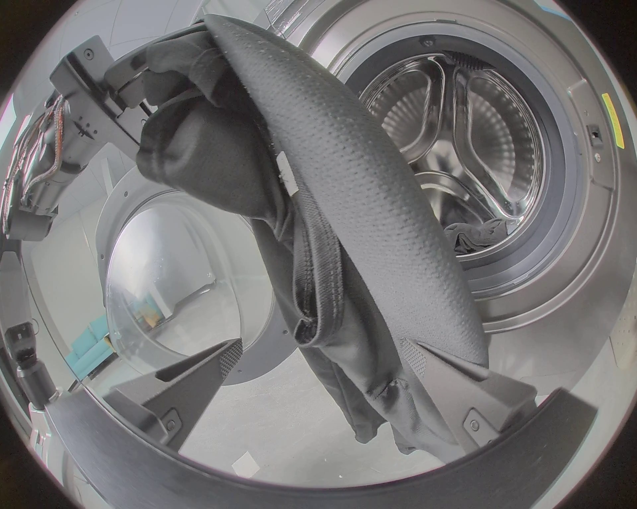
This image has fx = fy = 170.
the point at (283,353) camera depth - 0.292 m
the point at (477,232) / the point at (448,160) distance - 0.198 m
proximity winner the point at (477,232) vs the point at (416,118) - the point at (477,232)
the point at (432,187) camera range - 0.380 m
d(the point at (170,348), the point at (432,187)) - 0.687 m
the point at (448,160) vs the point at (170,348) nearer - the point at (170,348)
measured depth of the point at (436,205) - 0.421 m
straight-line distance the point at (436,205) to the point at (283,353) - 0.530 m
